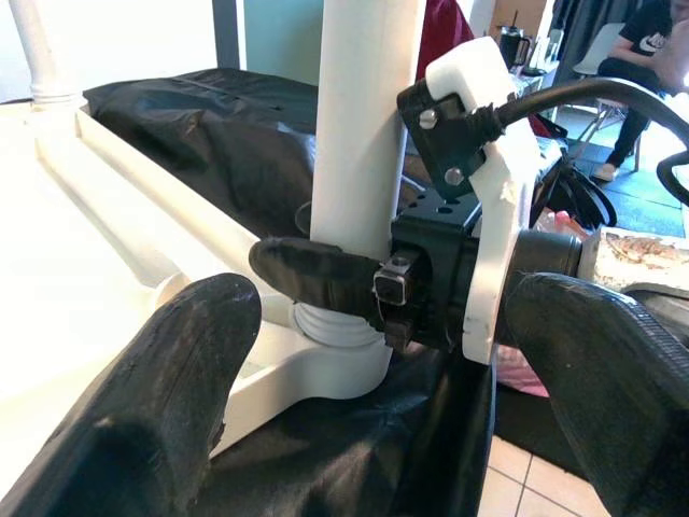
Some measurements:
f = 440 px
Distance, pixel (420, 429) to pixel (521, 141)? Report lengths in centimetres. Digits only.
13.2

Check whether the distance from the camera to pixel (521, 141) exceeds 7 cm.
Yes

I'd like the distance from the camera to pixel (367, 413). Report lengths in centimetres. Digits only.
20.7

